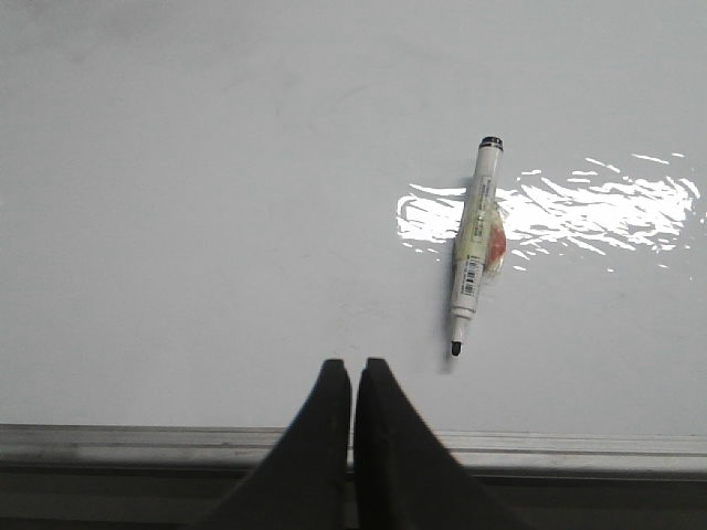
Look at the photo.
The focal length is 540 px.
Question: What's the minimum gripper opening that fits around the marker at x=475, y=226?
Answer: 1.9 centimeters.

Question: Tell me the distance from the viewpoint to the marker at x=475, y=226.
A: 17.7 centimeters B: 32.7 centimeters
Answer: B

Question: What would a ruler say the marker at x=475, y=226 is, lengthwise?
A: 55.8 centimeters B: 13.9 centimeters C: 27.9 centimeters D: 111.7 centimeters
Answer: B

